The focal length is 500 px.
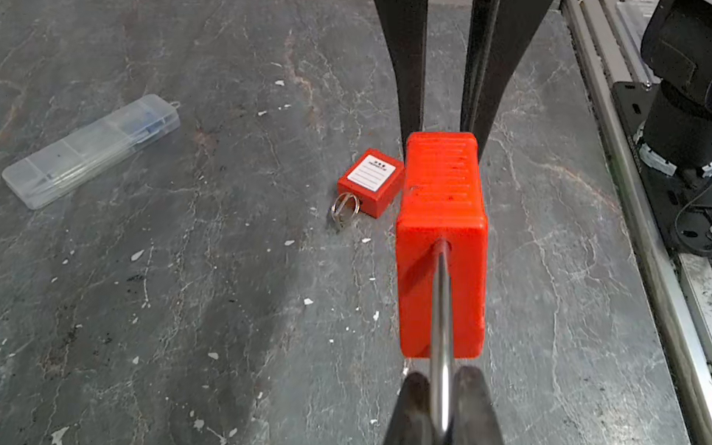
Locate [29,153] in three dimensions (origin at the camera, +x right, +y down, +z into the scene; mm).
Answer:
(-270, -61, 475)

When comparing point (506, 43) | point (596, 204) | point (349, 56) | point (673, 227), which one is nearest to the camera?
point (506, 43)

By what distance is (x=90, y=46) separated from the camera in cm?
58.2

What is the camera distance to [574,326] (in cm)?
32.6

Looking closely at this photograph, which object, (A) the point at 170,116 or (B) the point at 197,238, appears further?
(A) the point at 170,116

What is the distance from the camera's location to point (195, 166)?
0.451 meters

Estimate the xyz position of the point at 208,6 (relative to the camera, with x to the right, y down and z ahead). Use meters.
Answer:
(-0.179, -0.254, 0.626)

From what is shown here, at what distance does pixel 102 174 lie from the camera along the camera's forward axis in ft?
1.484

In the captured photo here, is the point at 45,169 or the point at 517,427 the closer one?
the point at 517,427

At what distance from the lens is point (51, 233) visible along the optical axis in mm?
417

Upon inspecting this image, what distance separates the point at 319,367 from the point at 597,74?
1.292ft

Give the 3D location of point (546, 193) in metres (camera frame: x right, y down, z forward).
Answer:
(0.161, -0.023, 0.397)

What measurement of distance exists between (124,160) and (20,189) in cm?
7.0

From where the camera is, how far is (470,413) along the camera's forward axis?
8.5 centimetres

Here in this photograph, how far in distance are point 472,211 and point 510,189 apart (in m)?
0.313

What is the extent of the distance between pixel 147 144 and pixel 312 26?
23.1cm

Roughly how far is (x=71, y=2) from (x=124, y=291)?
0.444 metres

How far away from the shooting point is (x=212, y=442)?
31.2 centimetres

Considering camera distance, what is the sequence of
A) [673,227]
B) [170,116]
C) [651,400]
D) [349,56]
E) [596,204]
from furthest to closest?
1. [349,56]
2. [170,116]
3. [596,204]
4. [673,227]
5. [651,400]

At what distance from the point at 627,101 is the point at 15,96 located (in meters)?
0.595

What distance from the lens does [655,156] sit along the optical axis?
1.254ft

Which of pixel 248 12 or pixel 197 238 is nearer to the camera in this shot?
pixel 197 238

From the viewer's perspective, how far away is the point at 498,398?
12.04 inches
